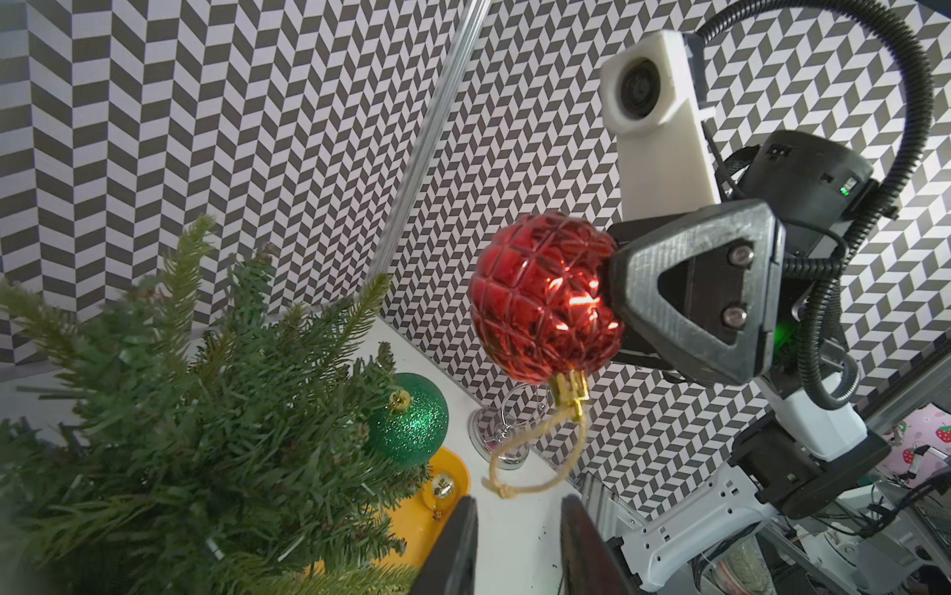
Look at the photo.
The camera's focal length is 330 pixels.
Is it the red ornament @ <550, 329> or the green ornament @ <411, 424> that's farther from the camera?
Answer:
green ornament
Please report the distance between the lens and the thin metal strip @ <460, 60>. (Unit: meters) No need to be exact.
Answer:
0.69
the red ornament @ <550, 329> broader than 0.1 m
Return a boolean.
Answer:
false
